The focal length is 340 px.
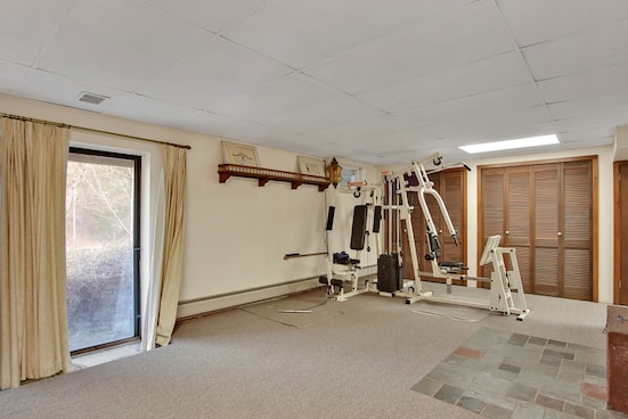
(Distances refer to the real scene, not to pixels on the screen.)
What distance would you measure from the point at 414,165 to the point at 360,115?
1751 mm

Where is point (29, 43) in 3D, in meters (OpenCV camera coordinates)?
(-1.68, -0.98, 2.09)

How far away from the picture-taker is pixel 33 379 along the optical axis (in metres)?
2.87

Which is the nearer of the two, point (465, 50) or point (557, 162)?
point (465, 50)

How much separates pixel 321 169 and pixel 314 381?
3.90m

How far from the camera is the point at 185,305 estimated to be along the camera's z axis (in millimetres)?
4208

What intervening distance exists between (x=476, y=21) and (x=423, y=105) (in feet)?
4.54

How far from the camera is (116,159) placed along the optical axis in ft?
12.5

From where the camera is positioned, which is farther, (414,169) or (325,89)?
(414,169)

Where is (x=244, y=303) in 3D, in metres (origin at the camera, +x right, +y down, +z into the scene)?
(-0.96, 1.32, 4.86)

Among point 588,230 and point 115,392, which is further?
point 588,230

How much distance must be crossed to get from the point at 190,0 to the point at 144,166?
8.75ft

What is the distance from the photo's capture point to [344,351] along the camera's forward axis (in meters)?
3.25

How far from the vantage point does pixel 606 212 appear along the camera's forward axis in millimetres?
4837

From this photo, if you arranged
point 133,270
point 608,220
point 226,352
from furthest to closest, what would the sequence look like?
point 608,220
point 133,270
point 226,352

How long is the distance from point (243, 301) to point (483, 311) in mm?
3261

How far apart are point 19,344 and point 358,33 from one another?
3.40 metres

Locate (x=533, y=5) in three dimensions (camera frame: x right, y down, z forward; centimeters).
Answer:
(108, -101, 163)

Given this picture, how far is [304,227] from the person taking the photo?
5.74 m

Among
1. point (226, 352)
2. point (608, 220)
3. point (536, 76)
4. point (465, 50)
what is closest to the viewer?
point (465, 50)

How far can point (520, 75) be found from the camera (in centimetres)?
247

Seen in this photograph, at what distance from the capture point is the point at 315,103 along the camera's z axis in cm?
314

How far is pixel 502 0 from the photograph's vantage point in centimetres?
161
